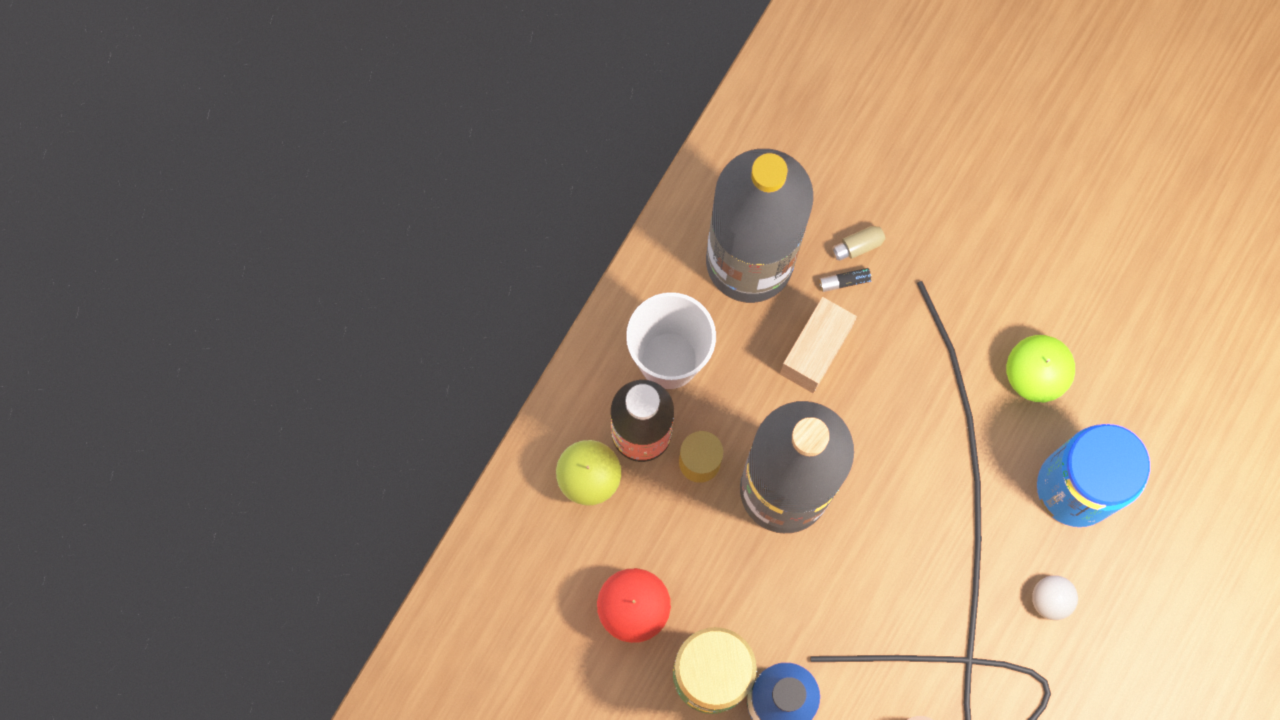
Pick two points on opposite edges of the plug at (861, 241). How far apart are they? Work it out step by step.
Actual size ≈ 5.4 cm
Opposite edges: (833, 255), (883, 232)
Size in pixels = √((883 − 833)² + (255 − 232)²) = 55 px
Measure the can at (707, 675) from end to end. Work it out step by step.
Actual size ≈ 7.7 cm
Opposite edges: (683, 700), (743, 640)
Size in pixels = √((743 − 683)² + (700 − 640)²) = 85 px
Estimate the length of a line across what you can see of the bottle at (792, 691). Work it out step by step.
Actual size ≈ 6.2 cm
Opposite edges: (750, 691), (819, 691)
Size in pixels = 819 − 750 = 69 px
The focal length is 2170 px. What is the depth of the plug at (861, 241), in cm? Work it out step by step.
Depth = focal length × actual size / size in pixels = 2170 × 5.4 / 55 = 213.1 cm
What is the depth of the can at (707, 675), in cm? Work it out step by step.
Depth = focal length × actual size / size in pixels = 2170 × 7.7 / 85 = 196.6 cm
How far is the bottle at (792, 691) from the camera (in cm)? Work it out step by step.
Depth = focal length × actual size / size in pixels = 2170 × 6.2 / 69 = 195.0 cm
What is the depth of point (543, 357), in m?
2.888
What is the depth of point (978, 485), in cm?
210.5
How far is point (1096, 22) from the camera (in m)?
2.208
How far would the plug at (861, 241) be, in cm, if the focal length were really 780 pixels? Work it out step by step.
Depth = focal length × actual size / size in pixels = 780 × 5.4 / 55 = 76.6 cm
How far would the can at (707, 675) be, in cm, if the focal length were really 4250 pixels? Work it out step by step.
Depth = focal length × actual size / size in pixels = 4250 × 7.7 / 85 = 385.0 cm
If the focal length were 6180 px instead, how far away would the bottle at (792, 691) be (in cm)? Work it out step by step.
Depth = focal length × actual size / size in pixels = 6180 × 6.2 / 69 = 555.3 cm
